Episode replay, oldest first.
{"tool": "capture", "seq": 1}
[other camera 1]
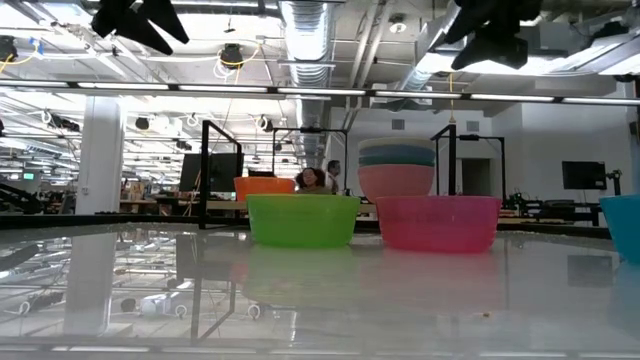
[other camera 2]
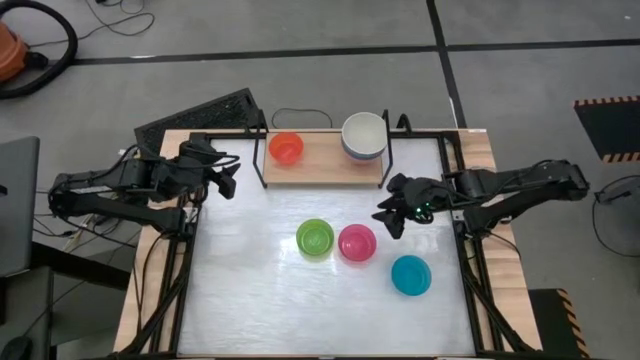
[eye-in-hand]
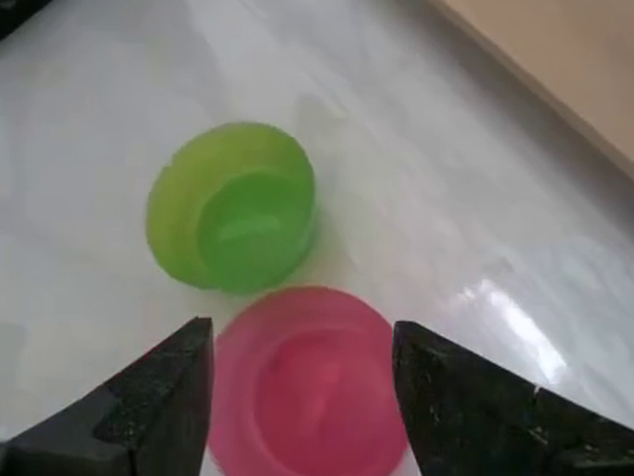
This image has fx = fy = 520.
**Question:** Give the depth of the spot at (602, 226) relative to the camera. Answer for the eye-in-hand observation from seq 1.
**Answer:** 0.324 m

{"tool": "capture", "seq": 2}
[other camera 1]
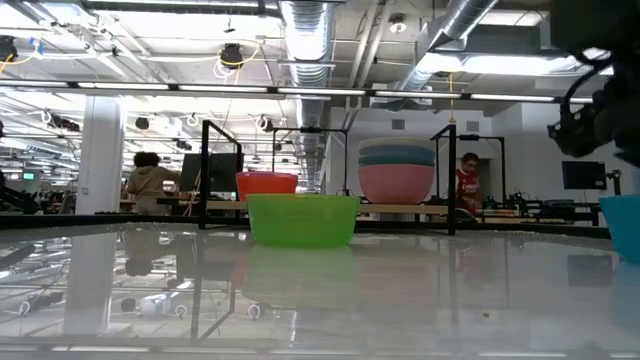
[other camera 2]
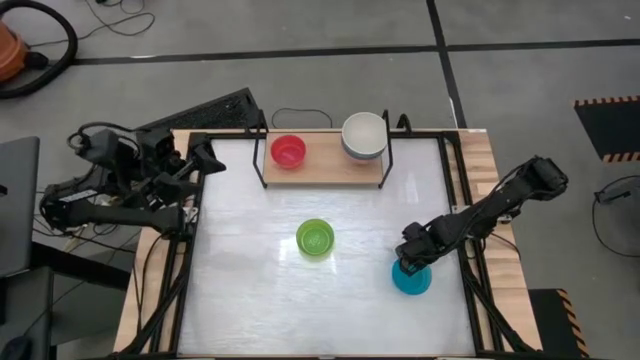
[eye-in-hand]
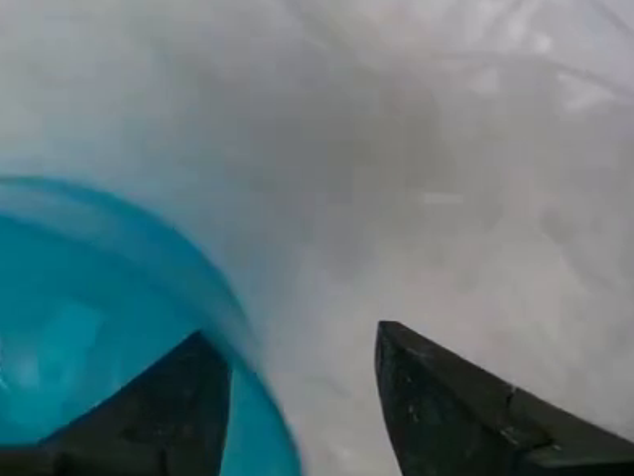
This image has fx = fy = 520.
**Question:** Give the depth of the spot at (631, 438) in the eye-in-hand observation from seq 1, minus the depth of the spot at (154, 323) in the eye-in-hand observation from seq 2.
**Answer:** -0.068 m

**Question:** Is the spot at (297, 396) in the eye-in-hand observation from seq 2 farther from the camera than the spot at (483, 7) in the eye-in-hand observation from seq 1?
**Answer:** no

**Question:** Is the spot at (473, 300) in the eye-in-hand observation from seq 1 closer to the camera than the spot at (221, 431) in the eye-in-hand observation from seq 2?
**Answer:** no

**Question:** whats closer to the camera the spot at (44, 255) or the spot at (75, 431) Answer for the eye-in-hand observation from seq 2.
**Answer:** the spot at (75, 431)

